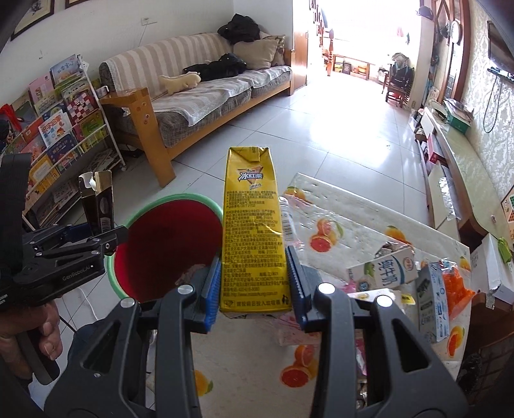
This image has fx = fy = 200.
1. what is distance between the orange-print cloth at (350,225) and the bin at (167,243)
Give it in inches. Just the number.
16.3
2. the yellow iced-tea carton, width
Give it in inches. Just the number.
1.4
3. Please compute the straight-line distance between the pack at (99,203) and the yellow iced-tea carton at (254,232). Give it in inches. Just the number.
6.2
